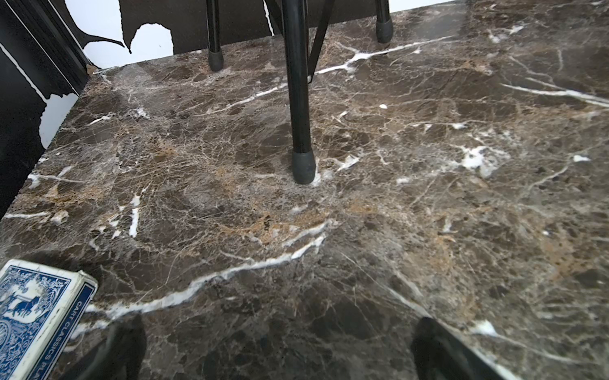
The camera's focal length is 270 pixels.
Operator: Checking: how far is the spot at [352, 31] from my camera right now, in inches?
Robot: It's 13.5 in away.
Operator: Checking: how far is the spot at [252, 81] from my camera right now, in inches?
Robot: It's 11.8 in away.
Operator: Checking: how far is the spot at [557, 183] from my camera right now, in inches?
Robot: It's 8.0 in away.
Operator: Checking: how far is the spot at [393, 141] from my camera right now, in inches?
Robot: It's 9.2 in away.
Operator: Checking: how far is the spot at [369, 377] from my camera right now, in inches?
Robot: It's 5.7 in away.
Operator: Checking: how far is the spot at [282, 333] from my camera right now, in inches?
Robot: It's 6.2 in away.
